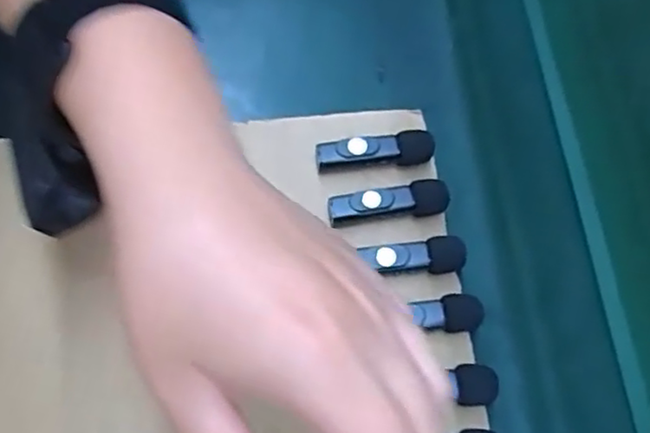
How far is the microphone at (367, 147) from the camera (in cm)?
36.3
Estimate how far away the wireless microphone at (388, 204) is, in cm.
35.0
